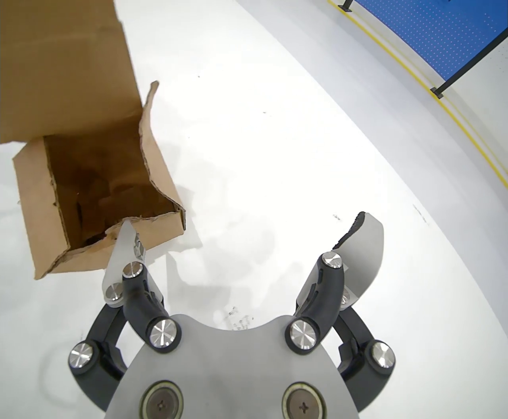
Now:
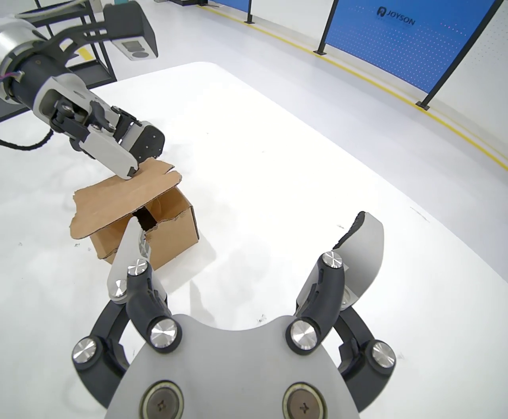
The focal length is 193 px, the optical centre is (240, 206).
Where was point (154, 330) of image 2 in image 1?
on the gripper
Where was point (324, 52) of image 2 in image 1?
[349, 9]
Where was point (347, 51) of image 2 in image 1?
[374, 14]
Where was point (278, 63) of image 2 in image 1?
[296, 10]
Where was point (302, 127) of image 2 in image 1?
[313, 89]
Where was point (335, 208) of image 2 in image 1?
[334, 194]
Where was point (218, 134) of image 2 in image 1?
[210, 80]
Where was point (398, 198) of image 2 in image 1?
[402, 192]
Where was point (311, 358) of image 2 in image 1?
on the gripper
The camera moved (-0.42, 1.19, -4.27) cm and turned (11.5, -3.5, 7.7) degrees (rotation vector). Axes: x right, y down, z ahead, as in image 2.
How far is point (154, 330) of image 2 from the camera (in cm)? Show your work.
In image 1: it moves with the camera, so can't triangulate
Depth ≈ 5.7 cm
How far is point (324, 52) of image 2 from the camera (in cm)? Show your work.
In image 1: (349, 9)
Lens distortion: too large to triangulate
Depth ≈ 230.1 cm
